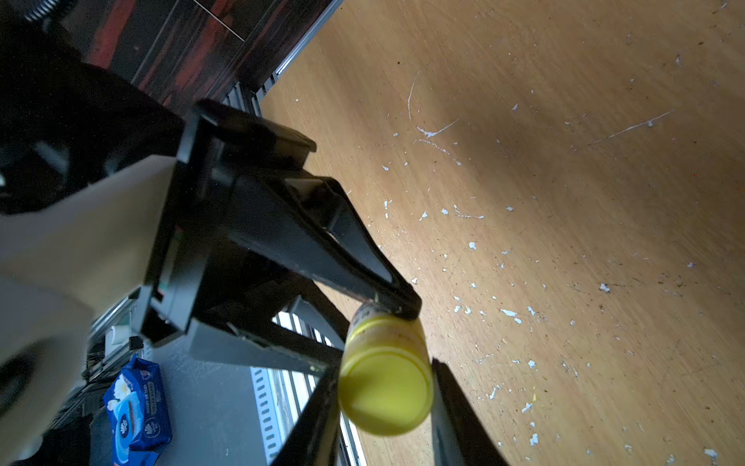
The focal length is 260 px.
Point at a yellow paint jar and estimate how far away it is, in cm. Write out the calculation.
Position in the image: (386, 385)
Opposite edges: (341, 363), (432, 379)
Span in the image = √((432 - 341)² + (379 - 363)²) = 92 px
Physical span ≈ 2.9 cm
Distance from the camera = focal length × physical span / span in the image = 260 × 2.9 / 92 = 8.2 cm
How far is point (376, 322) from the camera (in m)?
0.093
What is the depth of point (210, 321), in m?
0.103
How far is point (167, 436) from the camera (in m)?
0.530
